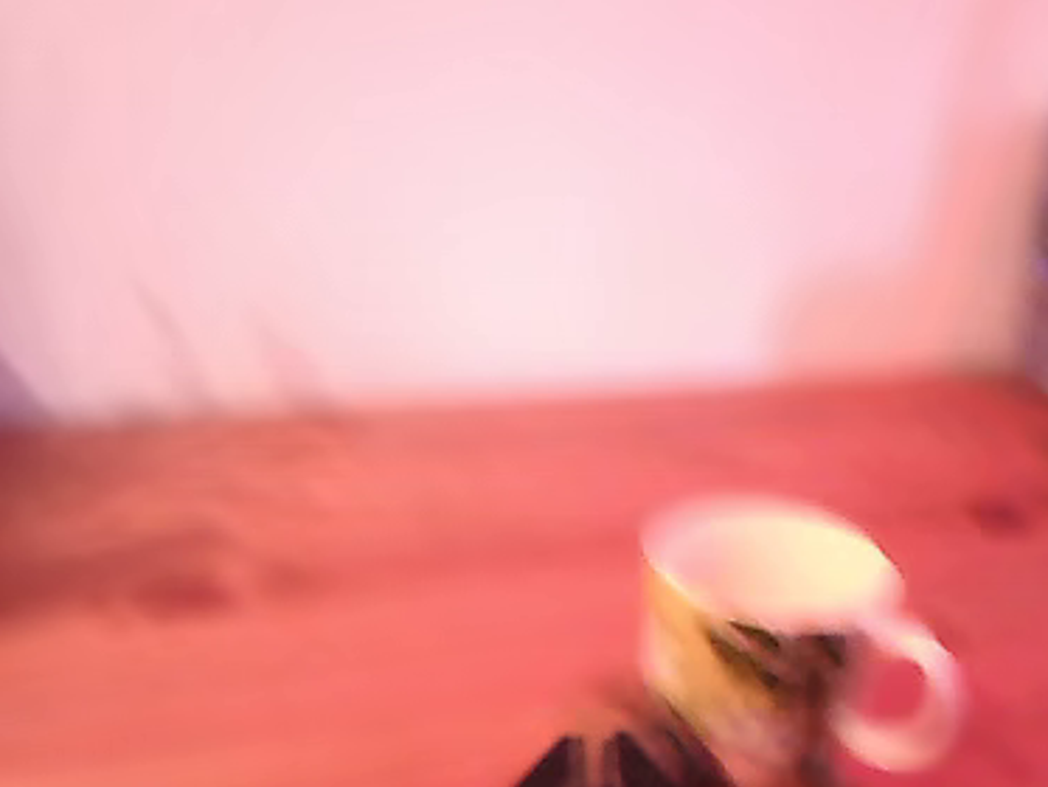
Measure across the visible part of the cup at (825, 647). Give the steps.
Actual span ≈ 10.0 cm
Opposite edges: (642, 647), (942, 647)
Span in the image = 942 - 642 = 300 px
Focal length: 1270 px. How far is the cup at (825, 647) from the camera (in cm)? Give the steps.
Depth = focal length * actual span / span in the image = 1270 * 10.0 / 300 = 42.3 cm
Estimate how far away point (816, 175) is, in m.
0.790
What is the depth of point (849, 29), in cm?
75.3
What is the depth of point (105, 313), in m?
0.722
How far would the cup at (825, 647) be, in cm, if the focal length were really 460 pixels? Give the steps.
Depth = focal length * actual span / span in the image = 460 * 10.0 / 300 = 15.3 cm
